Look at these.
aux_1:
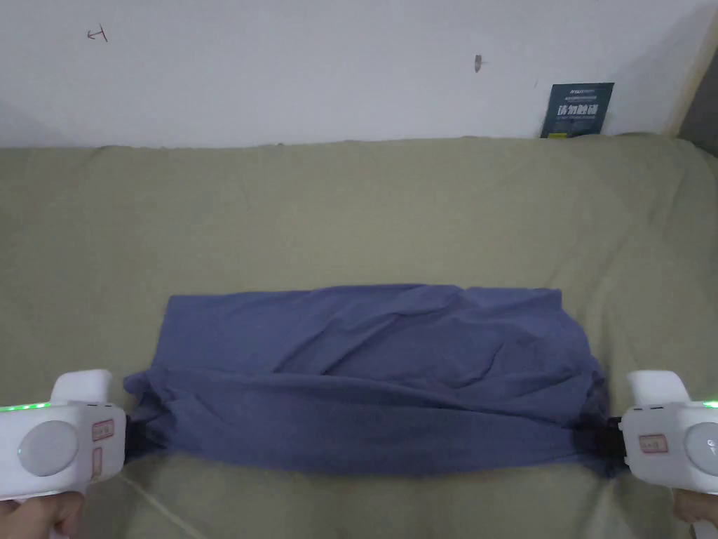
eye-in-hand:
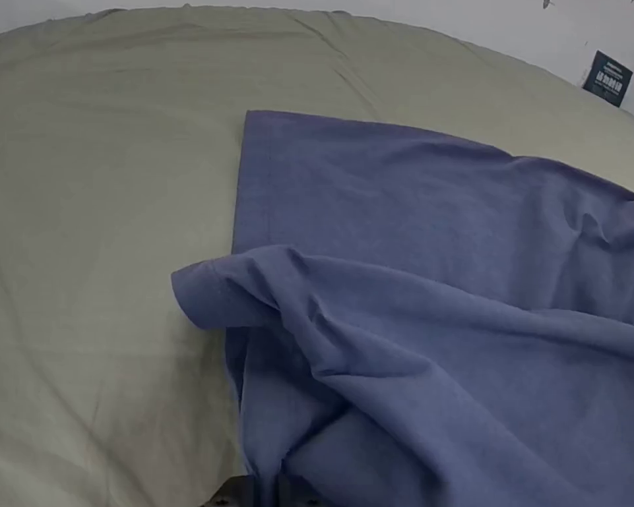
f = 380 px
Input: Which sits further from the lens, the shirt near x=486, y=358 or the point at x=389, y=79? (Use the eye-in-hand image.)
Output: the point at x=389, y=79
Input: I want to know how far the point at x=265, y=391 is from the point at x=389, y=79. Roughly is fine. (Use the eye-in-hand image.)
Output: 39 centimetres
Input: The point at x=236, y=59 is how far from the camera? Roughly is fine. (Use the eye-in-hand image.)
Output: 40 centimetres
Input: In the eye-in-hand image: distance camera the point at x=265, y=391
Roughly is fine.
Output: 14 centimetres
